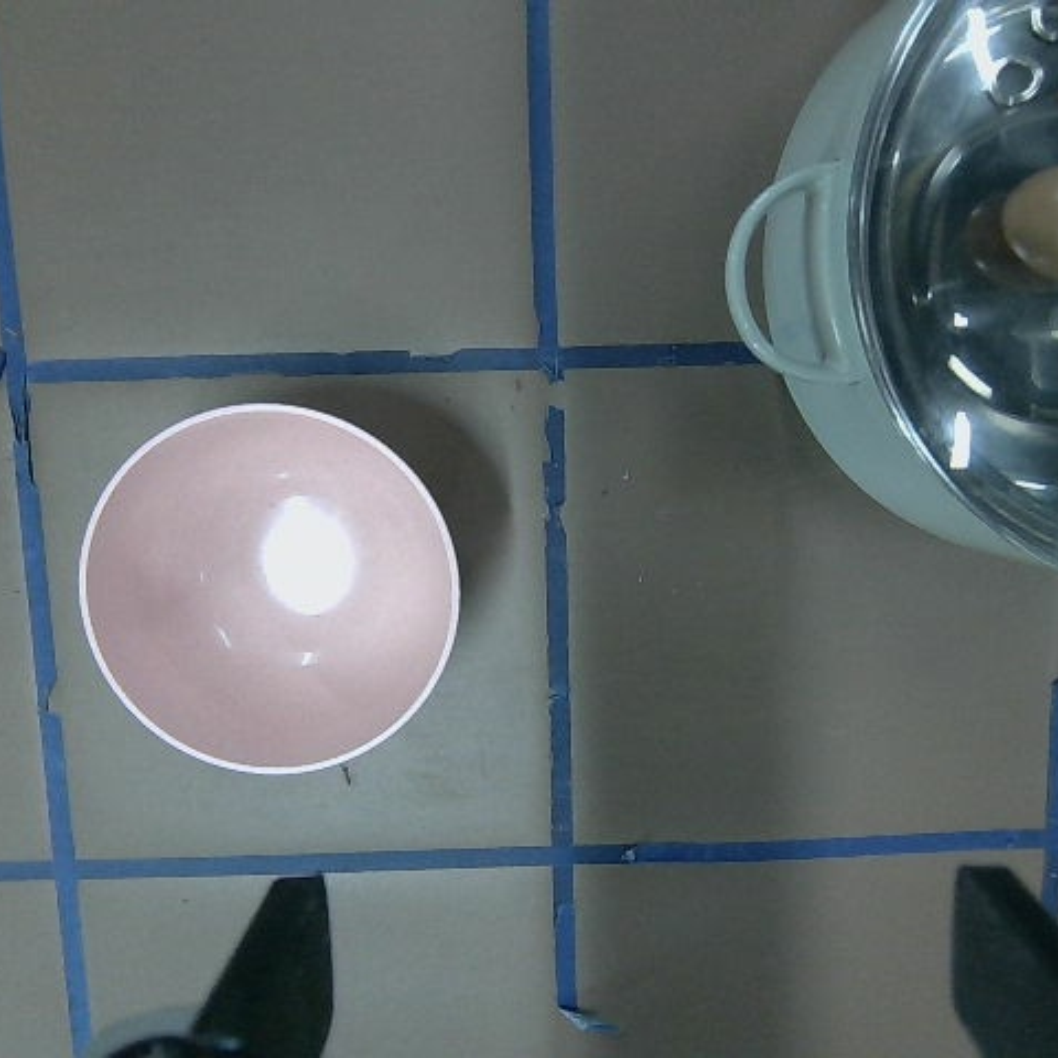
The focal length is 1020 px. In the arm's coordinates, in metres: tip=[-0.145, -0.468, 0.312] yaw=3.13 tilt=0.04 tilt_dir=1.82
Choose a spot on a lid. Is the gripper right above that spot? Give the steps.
Lid: at (1050, 243)
Where the gripper would land: (574, 558)
Error right in the image ≈ 0.141 m
Error up in the image ≈ 0.123 m
Image right, in the arm's axes = (cos(yaw), sin(yaw)) = (cos(3.13), sin(3.13)) = (-1.000, 0.012)
Image up, in the arm's axes = (-sin(yaw), cos(yaw)) = (-0.012, -1.000)
Move = error right · image right + error up · image up = 0.141 · (-1.000, 0.012) + 0.123 · (-0.012, -1.000) = (-0.142, -0.121) m
Target = tip + move = (-0.145, -0.468) + (-0.142, -0.121) = (-0.287, -0.589) m
Distance to move = √((-0.142)² + (-0.121)²) = 0.187 m
Lined up (within 0.02 m)? 0.187 ≥ 0.02, so no
